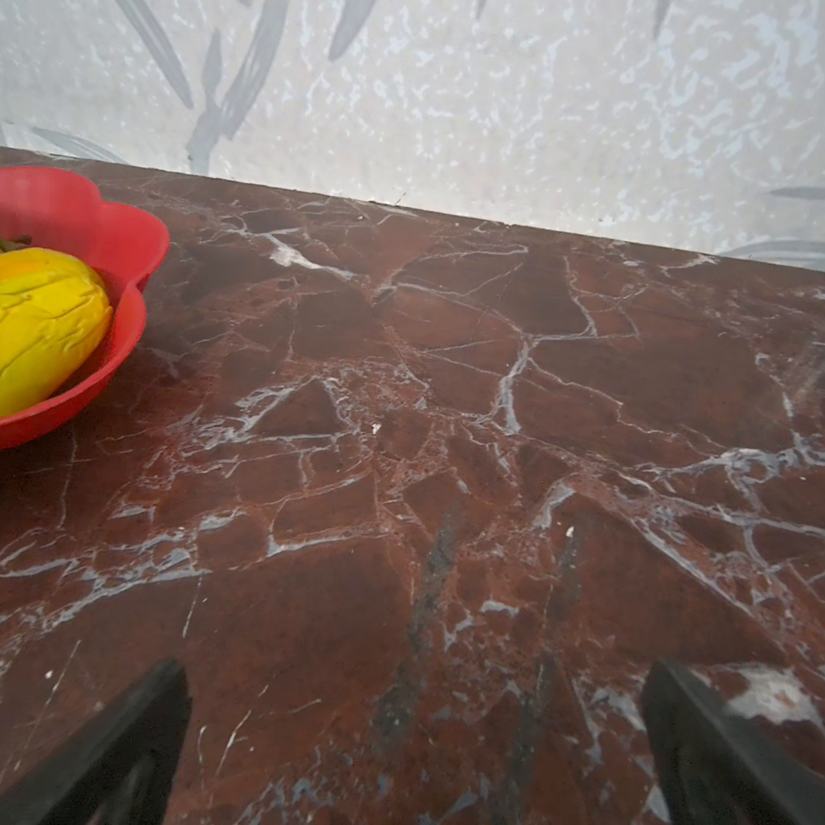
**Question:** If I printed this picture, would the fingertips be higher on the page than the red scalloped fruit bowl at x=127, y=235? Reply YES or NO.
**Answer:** NO

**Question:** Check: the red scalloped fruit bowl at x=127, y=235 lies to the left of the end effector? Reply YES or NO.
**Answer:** YES

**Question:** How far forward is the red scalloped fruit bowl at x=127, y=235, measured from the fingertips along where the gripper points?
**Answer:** about 8.2 in

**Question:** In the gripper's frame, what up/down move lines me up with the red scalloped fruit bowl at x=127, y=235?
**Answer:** 2.2 in up

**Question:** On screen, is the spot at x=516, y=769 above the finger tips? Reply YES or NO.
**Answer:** NO

